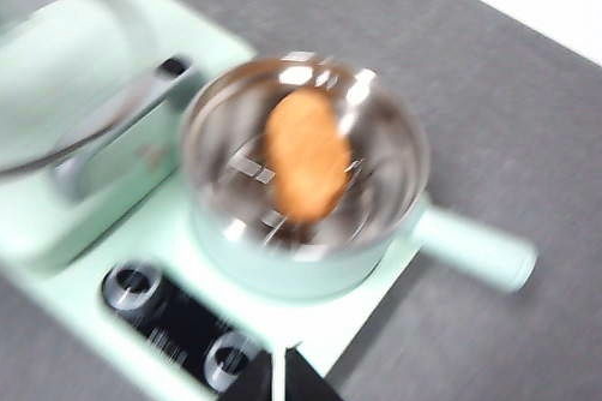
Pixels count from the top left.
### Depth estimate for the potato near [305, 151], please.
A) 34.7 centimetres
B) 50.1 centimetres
A

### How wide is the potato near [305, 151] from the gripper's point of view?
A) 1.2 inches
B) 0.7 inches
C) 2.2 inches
C

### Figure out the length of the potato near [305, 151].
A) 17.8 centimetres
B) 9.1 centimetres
B

